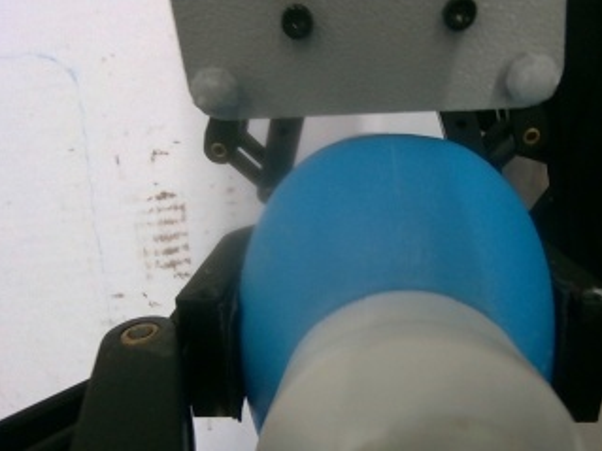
**Question:** what's the real distance the white cap at <408, 385> to the blue shoulder at <399, 234>
a: 55 millimetres
b: 27 millimetres
**Answer:** b

**Question:** Compare the blue shoulder at <399, 234> with the white cap at <408, 385>: which one is closer to the camera?
a: the blue shoulder
b: the white cap
**Answer:** b

**Question:** I'd like the distance from the camera to the spot at pixel <599, 327>.
a: 34 millimetres
b: 131 millimetres
c: 17 millimetres
d: 66 millimetres
**Answer:** d

**Question:** camera to the spot at pixel <212, 197> distance pls
a: 613 millimetres
b: 184 millimetres
c: 336 millimetres
**Answer:** c

**Question:** How far does the camera sit from the spot at pixel <136, 355>?
a: 31 millimetres
b: 66 millimetres
**Answer:** b

**Question:** How far would I have to move to get from the spot at pixel <323, 106> to the spot at pixel <136, 355> in a straight line?
a: 33 millimetres
b: 100 millimetres
c: 57 millimetres
d: 19 millimetres
**Answer:** c

